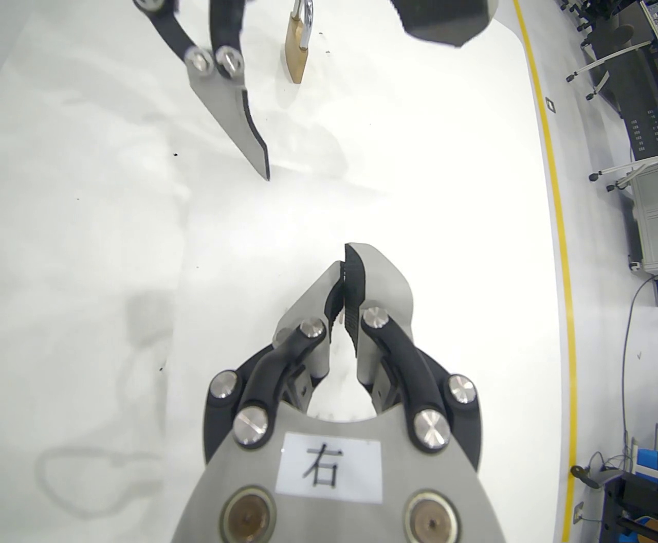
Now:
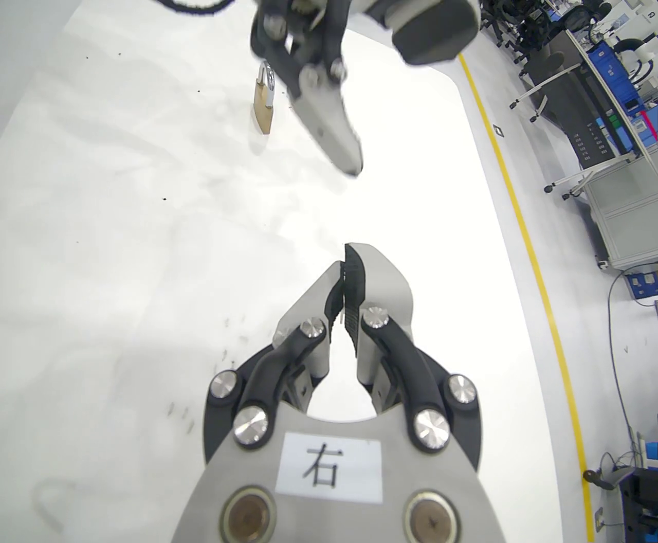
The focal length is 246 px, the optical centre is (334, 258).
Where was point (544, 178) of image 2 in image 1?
[591, 164]
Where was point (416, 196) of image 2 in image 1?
[461, 174]
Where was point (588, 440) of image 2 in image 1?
[582, 437]
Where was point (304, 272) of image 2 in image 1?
[326, 251]
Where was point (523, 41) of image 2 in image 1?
[590, 7]
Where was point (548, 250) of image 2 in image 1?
[581, 243]
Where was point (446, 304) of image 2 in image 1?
[477, 299]
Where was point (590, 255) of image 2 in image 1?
[624, 254]
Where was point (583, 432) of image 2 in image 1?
[579, 429]
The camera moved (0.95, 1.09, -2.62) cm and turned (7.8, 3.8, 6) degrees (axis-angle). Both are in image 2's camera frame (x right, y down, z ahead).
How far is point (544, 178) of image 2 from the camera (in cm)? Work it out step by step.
In image 1: (591, 164)
Lens distortion: too large to triangulate
Depth by eye ≈ 228.5 cm
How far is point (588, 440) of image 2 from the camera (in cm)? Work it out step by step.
In image 1: (582, 437)
Lens distortion: too large to triangulate
Depth by eye ≈ 139.6 cm
